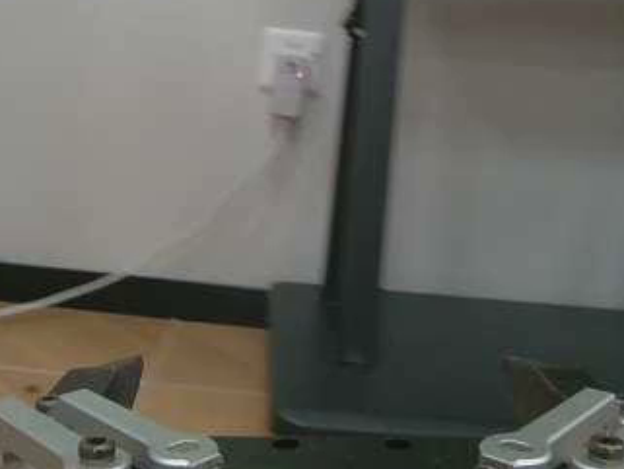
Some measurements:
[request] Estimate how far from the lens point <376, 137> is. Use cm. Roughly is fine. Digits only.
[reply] 79
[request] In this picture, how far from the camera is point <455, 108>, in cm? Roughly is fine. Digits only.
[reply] 108
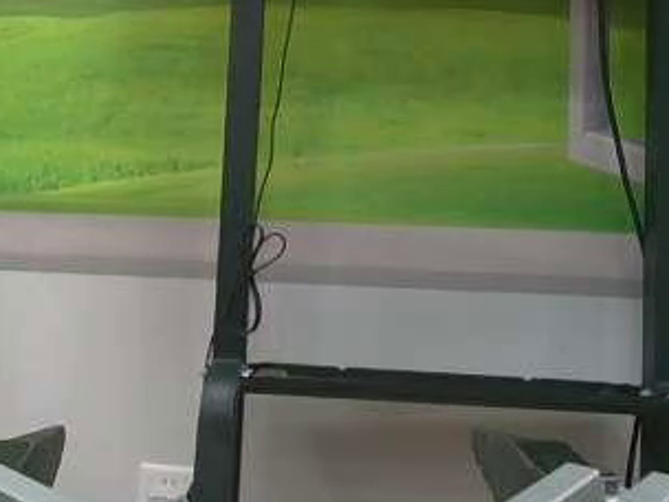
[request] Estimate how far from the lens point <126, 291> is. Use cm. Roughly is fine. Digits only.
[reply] 118
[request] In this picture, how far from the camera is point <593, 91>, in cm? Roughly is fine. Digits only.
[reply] 120
